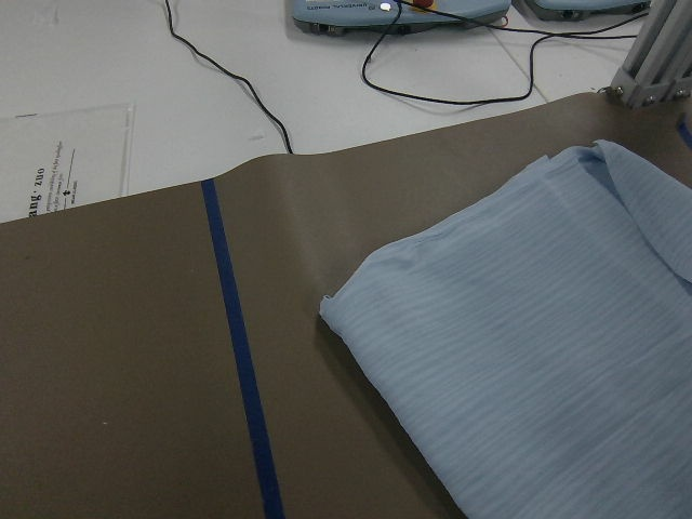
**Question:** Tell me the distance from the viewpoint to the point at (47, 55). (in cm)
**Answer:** 66.3 cm

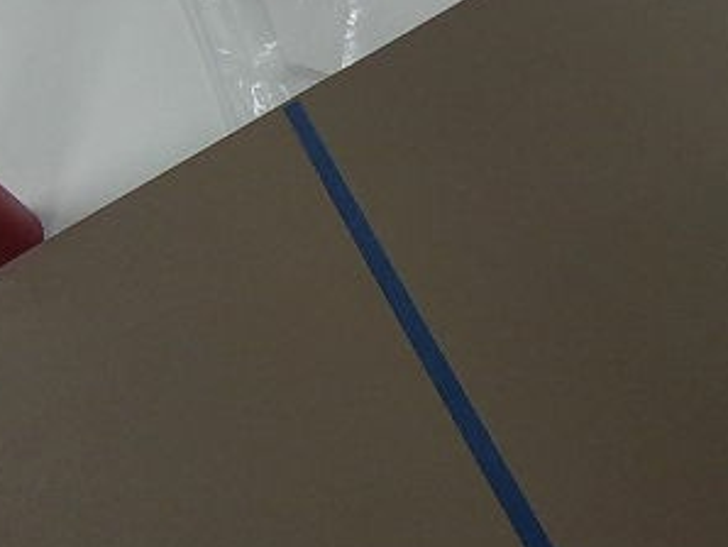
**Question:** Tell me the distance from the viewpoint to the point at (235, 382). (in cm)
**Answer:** 53.5 cm

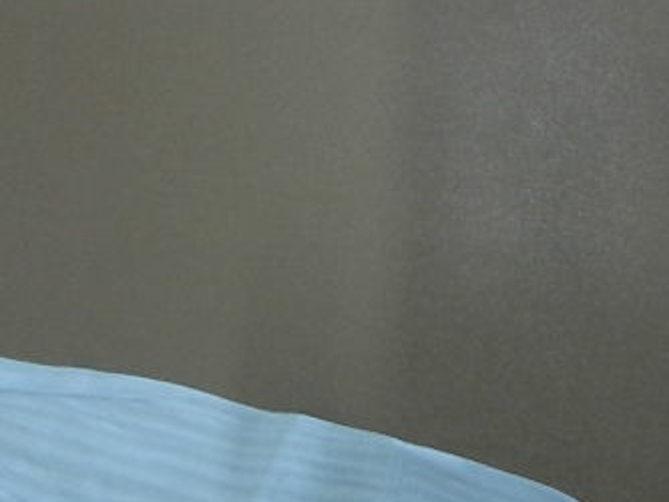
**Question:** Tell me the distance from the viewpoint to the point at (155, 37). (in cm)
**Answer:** 28.5 cm

